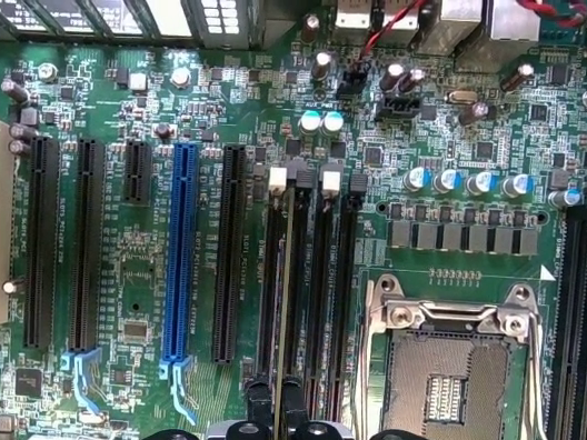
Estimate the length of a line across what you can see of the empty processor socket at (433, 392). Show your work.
Real size: about 4.9 cm
Edges: (388, 387), (503, 400)
Size in pixels = sqrt((503 - 388)^2 + (400 - 387)^2) = 116 px
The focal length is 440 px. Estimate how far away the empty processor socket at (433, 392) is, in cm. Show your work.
Depth = focal length * real size / size in pixels = 440 * 4.9 / 116 = 18.6 cm
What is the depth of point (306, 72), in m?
0.18
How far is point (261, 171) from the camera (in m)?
0.19
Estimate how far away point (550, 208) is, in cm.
18.2
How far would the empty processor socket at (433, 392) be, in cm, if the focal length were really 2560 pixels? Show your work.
Depth = focal length * real size / size in pixels = 2560 * 4.9 / 116 = 108.1 cm
